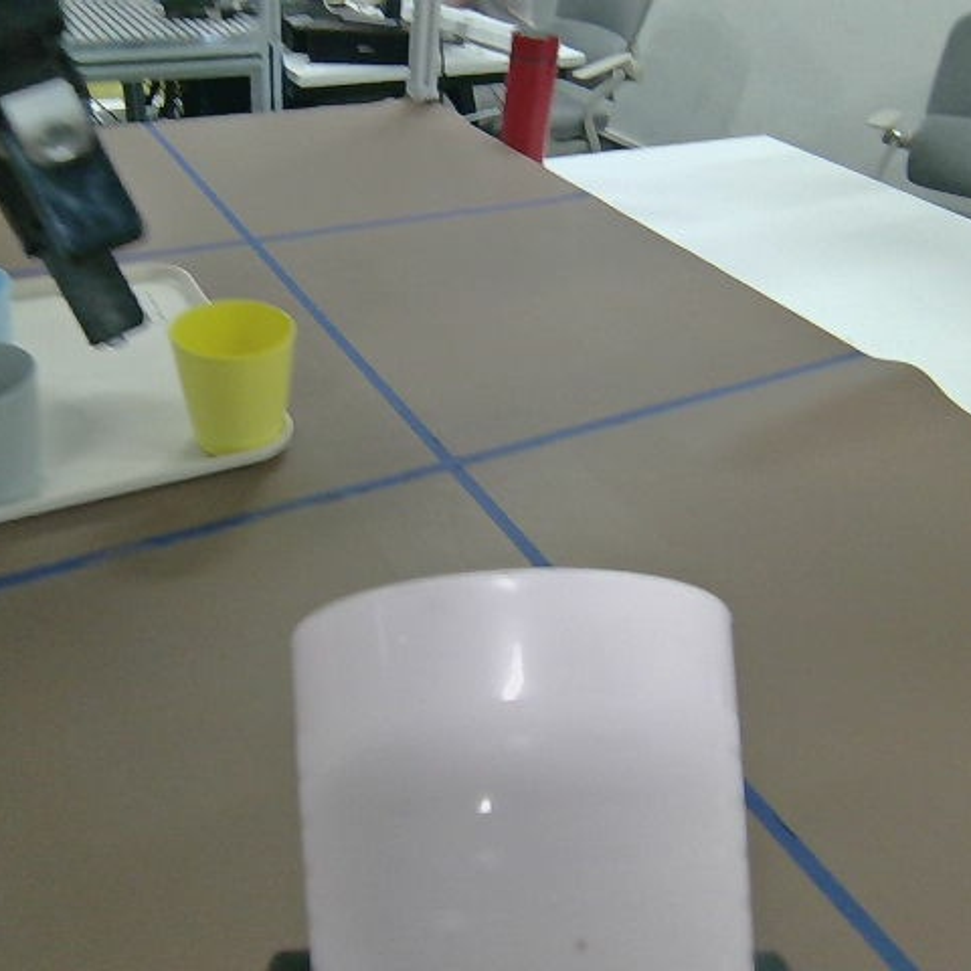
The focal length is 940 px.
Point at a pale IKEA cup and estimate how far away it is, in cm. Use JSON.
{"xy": [520, 779], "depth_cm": 11.3}
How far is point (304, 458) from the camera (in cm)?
61.8
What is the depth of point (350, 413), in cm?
66.4
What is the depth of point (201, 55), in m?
1.73
